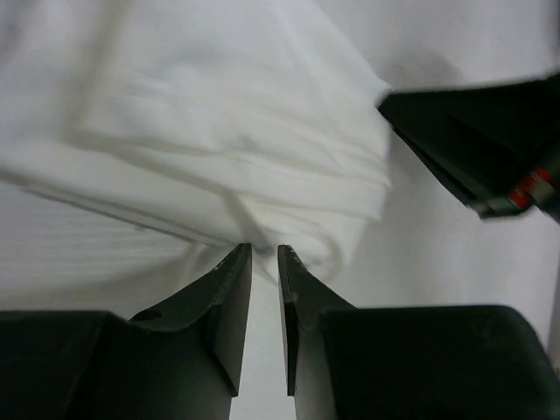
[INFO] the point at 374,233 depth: 0.23 meters
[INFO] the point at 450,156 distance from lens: 0.18 meters
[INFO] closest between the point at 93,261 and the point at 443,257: the point at 93,261
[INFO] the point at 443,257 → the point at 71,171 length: 0.28 meters
